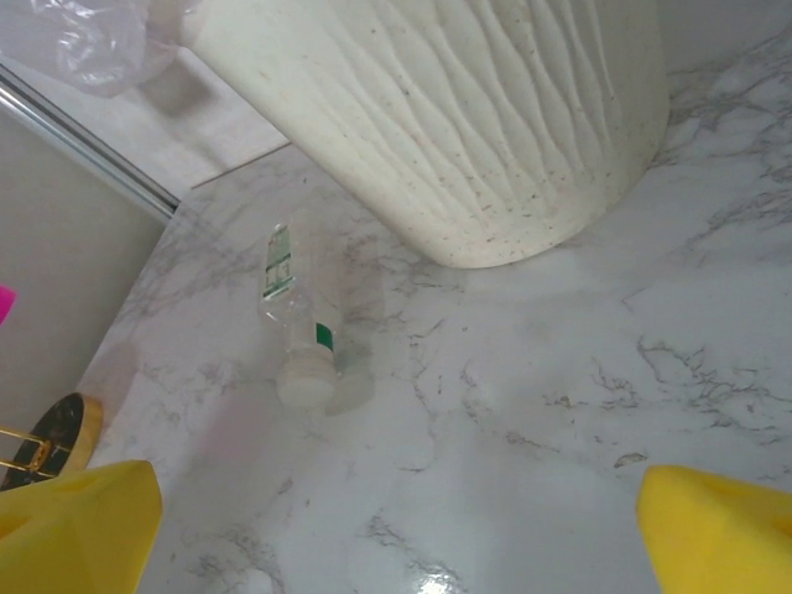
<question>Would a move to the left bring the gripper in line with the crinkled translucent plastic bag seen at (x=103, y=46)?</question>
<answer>yes</answer>
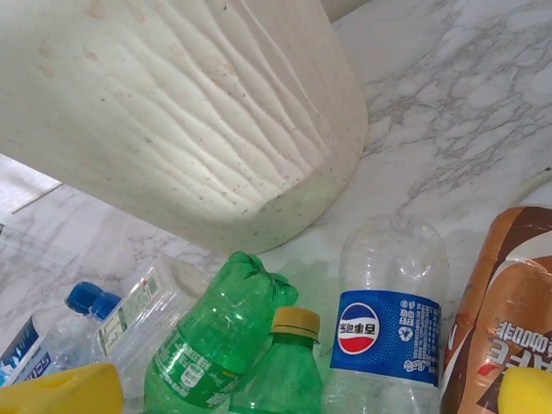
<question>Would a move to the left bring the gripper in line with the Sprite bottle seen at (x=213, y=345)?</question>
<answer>yes</answer>
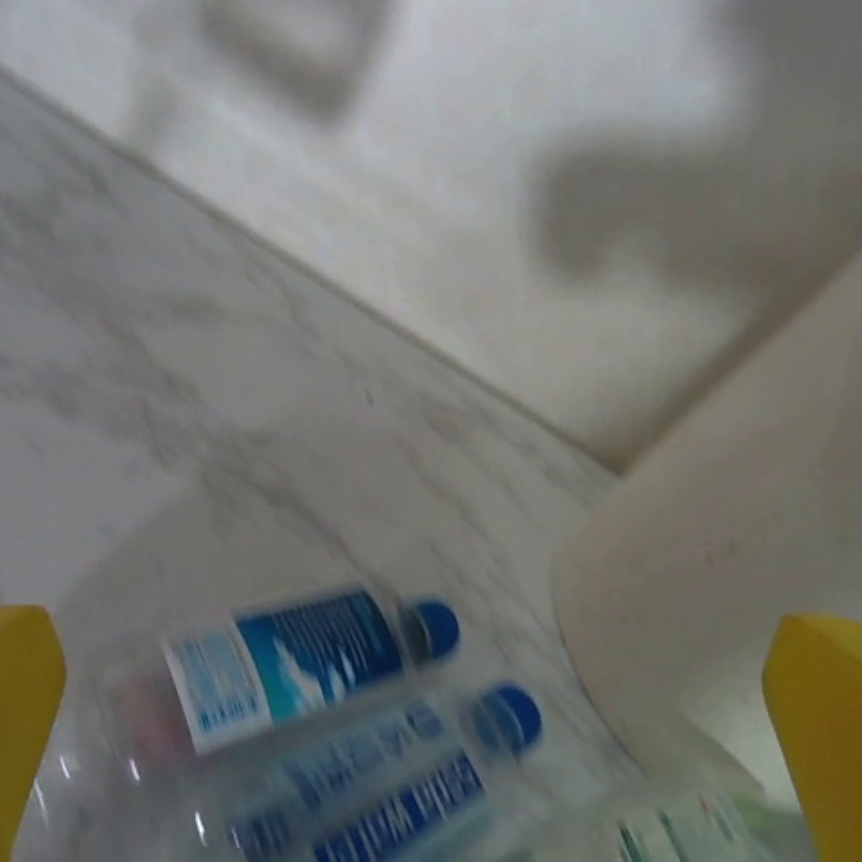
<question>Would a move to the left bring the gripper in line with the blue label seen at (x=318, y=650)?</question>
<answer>yes</answer>
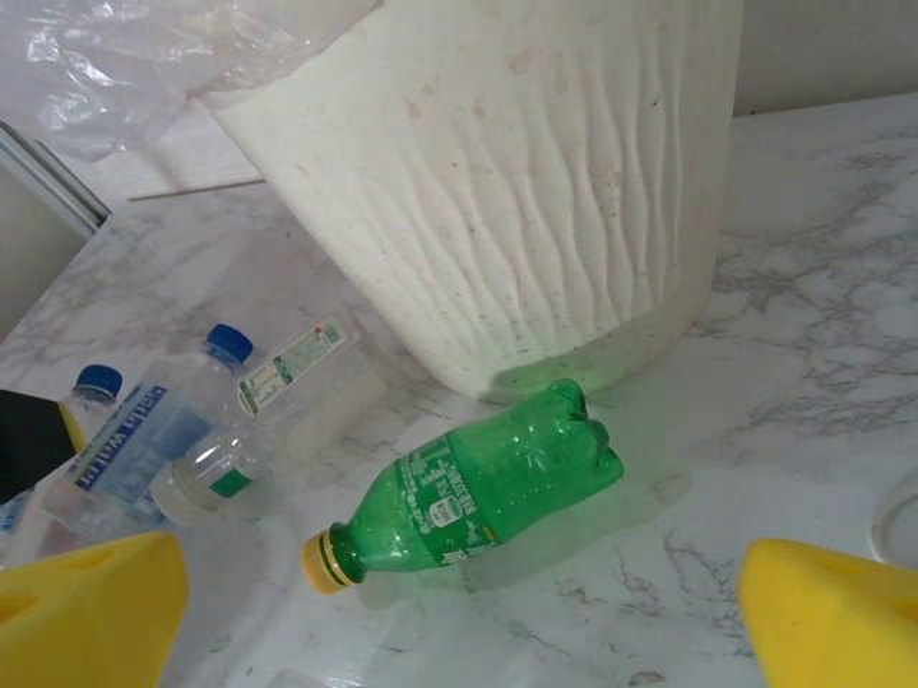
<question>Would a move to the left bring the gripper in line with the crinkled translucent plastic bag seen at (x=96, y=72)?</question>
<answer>yes</answer>
